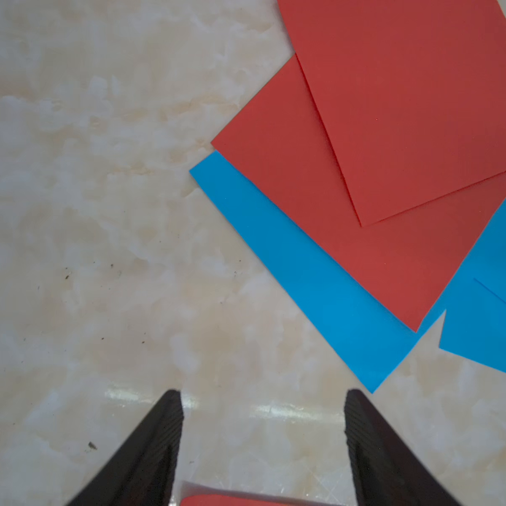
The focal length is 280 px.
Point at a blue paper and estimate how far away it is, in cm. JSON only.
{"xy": [366, 334], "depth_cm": 19.7}
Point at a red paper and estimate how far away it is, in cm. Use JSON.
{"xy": [433, 106], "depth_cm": 22.6}
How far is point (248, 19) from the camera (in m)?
0.22
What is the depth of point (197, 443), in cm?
17.9
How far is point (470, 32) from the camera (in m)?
0.24
